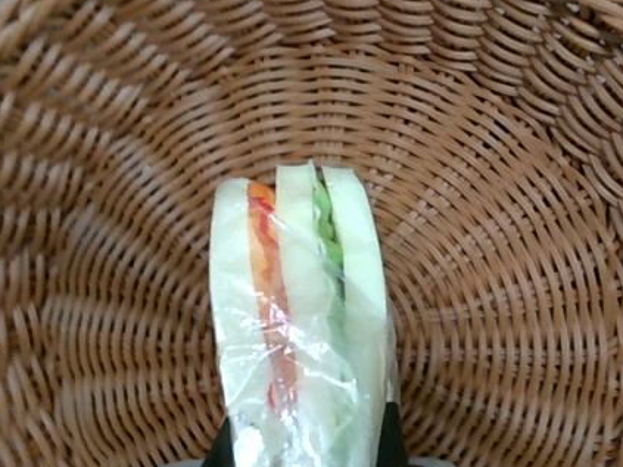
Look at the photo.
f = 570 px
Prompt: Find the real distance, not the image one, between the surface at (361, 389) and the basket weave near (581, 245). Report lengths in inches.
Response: 4.2 inches

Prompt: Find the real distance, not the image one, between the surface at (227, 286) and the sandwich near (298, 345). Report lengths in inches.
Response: 1.0 inches

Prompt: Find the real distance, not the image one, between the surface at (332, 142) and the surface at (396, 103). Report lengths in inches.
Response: 1.1 inches

